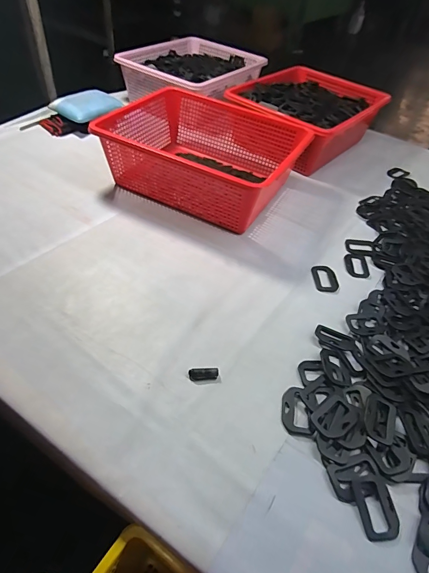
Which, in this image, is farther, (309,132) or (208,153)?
(208,153)

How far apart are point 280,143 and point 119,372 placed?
62.2 cm

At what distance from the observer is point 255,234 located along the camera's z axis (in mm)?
711

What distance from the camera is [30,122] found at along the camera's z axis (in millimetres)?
930

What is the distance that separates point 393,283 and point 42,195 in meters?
0.696

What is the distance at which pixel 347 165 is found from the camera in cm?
96.1

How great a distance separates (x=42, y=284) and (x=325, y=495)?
19.48 inches

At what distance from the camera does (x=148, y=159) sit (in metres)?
0.727

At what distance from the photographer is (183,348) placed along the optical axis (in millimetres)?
509

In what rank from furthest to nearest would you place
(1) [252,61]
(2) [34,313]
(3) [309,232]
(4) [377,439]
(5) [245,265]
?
(1) [252,61] > (3) [309,232] > (5) [245,265] > (2) [34,313] > (4) [377,439]

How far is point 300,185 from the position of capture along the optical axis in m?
0.868

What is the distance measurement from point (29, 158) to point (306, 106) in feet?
2.220

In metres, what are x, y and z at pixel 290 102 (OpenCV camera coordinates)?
(0.188, -0.457, 0.900)

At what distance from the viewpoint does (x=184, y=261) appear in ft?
2.073

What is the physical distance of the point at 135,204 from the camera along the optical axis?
0.734 metres

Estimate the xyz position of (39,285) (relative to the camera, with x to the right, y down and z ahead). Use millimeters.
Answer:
(-279, -1, 559)

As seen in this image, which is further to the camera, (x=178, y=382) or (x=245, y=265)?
(x=245, y=265)

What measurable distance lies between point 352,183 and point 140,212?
21.24 inches

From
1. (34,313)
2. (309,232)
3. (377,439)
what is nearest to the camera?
(377,439)

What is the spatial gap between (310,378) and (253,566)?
0.233m

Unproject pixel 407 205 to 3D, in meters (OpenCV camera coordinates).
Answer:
(0.444, -0.185, 0.825)

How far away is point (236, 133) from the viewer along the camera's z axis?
845 mm
